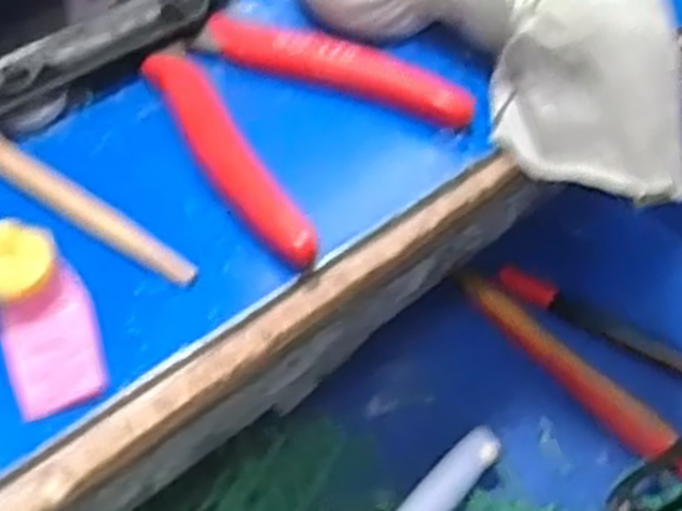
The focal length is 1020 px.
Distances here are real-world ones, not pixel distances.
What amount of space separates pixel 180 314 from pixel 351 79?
0.09 meters

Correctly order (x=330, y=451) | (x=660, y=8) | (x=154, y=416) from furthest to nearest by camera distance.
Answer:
(x=330, y=451), (x=660, y=8), (x=154, y=416)

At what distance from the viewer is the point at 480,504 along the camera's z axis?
1.267 ft

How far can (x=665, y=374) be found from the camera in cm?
42.0

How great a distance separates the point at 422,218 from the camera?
29.9 cm

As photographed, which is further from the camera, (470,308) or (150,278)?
(470,308)

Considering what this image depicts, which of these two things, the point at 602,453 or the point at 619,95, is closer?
the point at 619,95

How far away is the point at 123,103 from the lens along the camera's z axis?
1.056ft

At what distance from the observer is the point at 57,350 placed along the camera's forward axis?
0.27 m

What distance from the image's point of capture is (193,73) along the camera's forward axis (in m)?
0.31

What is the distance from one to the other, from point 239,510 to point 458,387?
9.8 centimetres

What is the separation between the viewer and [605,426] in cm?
40.8

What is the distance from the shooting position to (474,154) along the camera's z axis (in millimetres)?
308

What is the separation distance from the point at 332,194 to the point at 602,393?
0.521ft

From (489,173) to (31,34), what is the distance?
5.80 inches

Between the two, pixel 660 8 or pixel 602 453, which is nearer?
pixel 660 8

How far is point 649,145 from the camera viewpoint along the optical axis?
294mm

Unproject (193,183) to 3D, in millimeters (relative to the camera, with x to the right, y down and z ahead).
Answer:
(-44, -22, 302)

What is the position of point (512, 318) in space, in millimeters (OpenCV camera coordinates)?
(71, 25, 422)

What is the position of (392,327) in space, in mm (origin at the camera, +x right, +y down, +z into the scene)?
(21, 29, 418)

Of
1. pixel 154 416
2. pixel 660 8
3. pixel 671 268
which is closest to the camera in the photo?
pixel 154 416

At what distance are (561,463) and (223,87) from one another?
0.20m

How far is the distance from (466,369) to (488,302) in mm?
30
